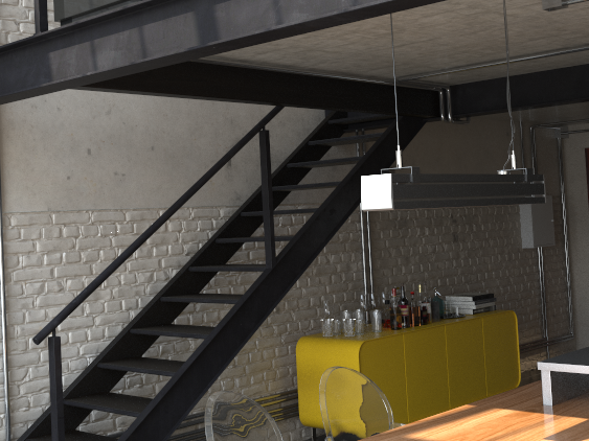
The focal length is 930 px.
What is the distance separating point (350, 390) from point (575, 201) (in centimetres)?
676

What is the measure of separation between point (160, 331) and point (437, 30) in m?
2.22

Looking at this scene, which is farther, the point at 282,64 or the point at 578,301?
the point at 578,301

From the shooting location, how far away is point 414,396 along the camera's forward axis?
6773 millimetres

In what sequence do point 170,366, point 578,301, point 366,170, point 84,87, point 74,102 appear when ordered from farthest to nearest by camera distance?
point 578,301
point 366,170
point 74,102
point 170,366
point 84,87

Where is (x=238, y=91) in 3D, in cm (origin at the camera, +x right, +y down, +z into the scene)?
(-30, -69, 494)

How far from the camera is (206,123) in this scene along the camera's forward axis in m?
6.19

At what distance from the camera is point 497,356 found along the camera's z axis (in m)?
7.69

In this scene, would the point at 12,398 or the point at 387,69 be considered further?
the point at 387,69

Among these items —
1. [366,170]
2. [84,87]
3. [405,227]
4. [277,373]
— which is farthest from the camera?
[405,227]

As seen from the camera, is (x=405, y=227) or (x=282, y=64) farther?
(x=405, y=227)

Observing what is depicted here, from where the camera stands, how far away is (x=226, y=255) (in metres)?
5.98

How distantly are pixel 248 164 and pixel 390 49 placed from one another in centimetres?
187

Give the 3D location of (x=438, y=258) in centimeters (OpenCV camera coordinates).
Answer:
(126, 33, 831)

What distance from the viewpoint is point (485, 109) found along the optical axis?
20.6 feet

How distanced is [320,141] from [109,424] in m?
2.45

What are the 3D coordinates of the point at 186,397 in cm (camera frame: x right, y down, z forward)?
(-55, 91, 474)

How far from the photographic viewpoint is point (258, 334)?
6508 mm

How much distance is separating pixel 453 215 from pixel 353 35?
171 inches

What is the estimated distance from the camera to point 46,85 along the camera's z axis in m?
4.00

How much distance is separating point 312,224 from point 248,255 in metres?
1.02

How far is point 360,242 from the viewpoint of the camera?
7.45 meters

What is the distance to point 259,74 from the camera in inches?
200
